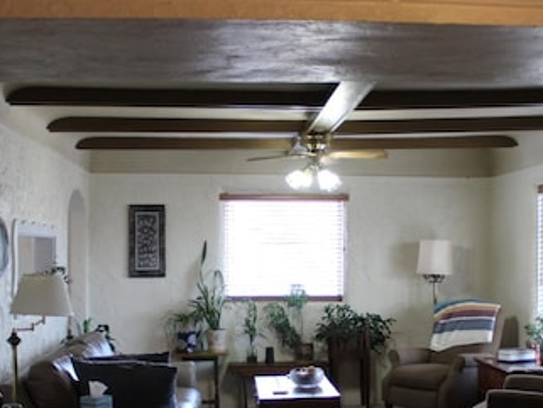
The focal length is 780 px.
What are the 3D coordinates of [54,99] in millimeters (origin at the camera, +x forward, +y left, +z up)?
(4402, 1200, 576)

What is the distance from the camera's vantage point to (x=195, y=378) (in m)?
6.34

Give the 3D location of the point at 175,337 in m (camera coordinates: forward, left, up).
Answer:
(6.82, 0.85, -1.18)

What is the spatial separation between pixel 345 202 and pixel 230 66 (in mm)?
4669

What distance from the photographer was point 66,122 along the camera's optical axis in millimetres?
5396

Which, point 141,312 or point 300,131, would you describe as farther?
point 141,312

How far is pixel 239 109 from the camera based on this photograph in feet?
14.8

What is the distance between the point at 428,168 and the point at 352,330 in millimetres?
1685

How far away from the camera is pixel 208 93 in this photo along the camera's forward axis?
4.45m

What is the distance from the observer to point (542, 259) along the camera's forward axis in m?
6.13

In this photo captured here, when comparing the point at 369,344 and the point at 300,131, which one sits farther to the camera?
the point at 369,344

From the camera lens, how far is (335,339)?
265 inches

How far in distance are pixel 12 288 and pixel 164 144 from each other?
2239 mm

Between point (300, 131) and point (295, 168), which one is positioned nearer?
point (300, 131)

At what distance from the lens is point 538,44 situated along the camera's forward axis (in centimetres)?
226

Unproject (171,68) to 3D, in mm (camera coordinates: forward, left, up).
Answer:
(2579, 324, 437)

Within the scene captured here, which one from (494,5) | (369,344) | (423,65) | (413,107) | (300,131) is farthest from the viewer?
(369,344)

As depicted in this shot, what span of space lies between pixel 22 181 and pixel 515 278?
13.5ft

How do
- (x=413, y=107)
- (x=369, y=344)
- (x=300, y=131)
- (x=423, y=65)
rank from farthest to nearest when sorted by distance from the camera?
(x=369, y=344) → (x=300, y=131) → (x=413, y=107) → (x=423, y=65)

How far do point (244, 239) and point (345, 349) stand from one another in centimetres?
134

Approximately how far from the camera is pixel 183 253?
6.94 metres

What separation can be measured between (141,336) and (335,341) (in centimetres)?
172

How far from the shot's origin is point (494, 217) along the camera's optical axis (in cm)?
712
